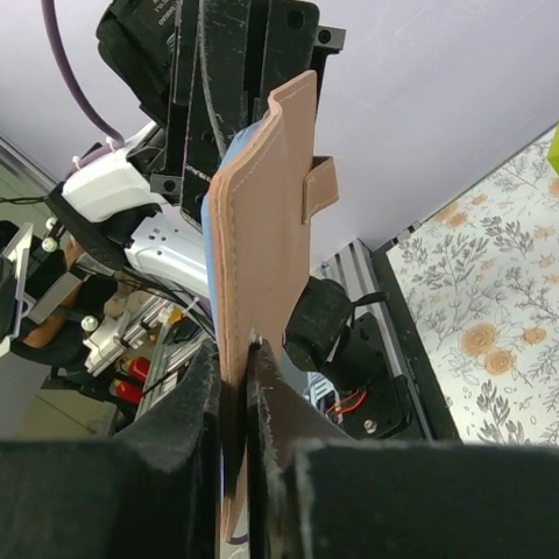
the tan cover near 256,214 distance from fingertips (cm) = 4.7
